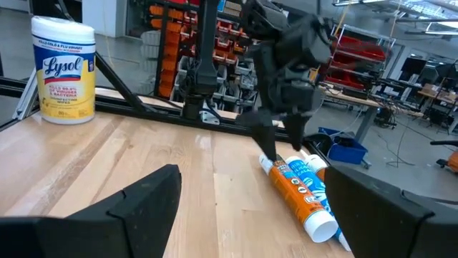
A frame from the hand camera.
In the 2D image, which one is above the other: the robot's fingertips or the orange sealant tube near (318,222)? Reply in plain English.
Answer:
The robot's fingertips appear above the orange sealant tube near (318,222) in the 2D image.
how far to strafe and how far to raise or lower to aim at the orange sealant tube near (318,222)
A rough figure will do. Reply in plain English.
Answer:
The move is 13 cm to the right and 20 cm down.
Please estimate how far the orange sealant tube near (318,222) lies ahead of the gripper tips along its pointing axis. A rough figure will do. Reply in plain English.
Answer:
About 19 cm, forward only.
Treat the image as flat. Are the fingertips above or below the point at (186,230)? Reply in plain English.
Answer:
The fingertips appear above the point at (186,230) in the image.
